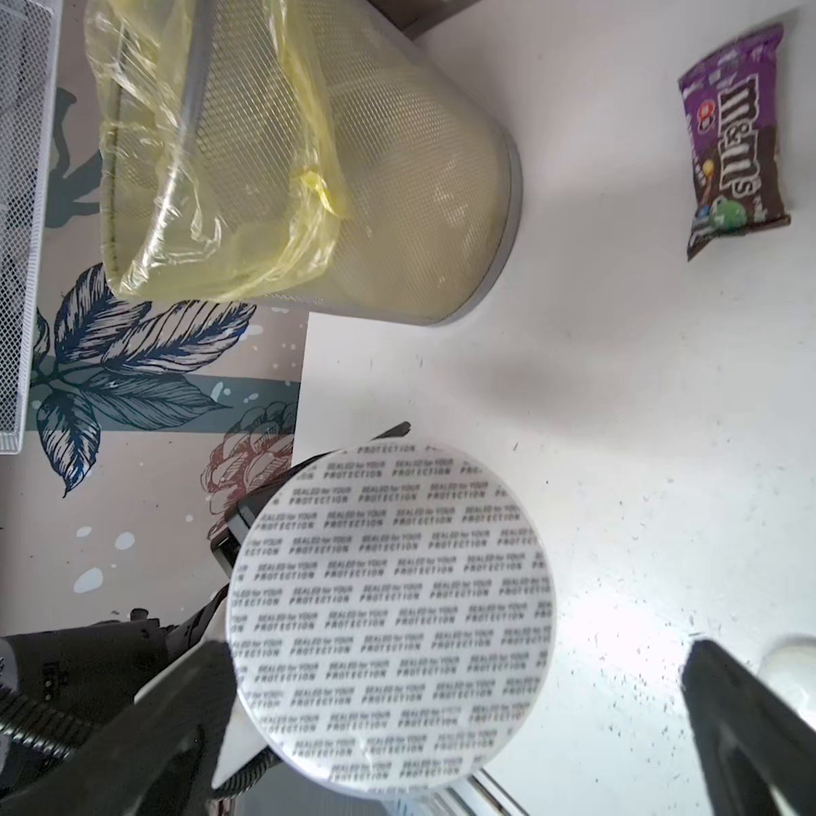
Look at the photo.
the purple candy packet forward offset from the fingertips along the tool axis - 10.2 inches
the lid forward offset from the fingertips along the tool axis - 0.7 inches
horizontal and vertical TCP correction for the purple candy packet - Right 6.6 inches / up 3.8 inches
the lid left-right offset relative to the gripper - Left 0.7 inches
